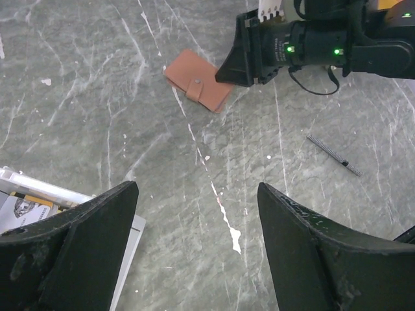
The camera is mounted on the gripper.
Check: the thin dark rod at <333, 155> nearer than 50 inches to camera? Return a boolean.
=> true
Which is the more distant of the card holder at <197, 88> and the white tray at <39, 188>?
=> the card holder
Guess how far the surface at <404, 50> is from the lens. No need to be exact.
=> approximately 24 centimetres
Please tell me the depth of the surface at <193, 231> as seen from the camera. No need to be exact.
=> approximately 36 centimetres
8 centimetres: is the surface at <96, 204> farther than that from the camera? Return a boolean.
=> true
